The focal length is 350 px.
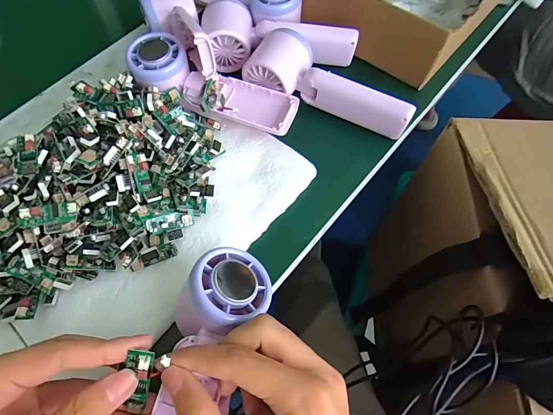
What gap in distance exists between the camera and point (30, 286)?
24.6 centimetres

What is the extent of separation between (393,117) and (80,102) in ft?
0.923

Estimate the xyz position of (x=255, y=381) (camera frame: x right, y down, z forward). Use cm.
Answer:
(-1.1, 9.0, 18.4)

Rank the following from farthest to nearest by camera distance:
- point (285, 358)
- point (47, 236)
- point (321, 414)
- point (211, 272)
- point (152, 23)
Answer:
point (152, 23) > point (47, 236) > point (211, 272) > point (285, 358) > point (321, 414)

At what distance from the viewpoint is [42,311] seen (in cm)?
26.0

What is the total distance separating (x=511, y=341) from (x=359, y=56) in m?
0.301

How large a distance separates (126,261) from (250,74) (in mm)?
212

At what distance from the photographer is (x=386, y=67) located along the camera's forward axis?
15.29 inches

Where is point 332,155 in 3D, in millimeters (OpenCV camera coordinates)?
(55, -52, 357)

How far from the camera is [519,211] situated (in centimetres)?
30.4

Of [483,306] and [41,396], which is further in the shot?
[483,306]

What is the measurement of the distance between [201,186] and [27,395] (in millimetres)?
189

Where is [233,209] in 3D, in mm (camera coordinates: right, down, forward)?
(-39, 1, 310)

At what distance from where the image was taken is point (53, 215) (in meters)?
0.248

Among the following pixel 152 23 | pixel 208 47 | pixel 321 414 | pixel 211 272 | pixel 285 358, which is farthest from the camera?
pixel 152 23

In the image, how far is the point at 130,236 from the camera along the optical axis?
26.3 cm

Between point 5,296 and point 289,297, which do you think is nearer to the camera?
point 5,296

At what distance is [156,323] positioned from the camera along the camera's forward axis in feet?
0.859

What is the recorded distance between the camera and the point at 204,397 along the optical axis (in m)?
0.181

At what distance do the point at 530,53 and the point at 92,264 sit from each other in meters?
0.833

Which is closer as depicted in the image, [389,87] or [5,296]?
[5,296]

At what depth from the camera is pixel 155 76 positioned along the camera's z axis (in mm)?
318

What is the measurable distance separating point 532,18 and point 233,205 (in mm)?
732
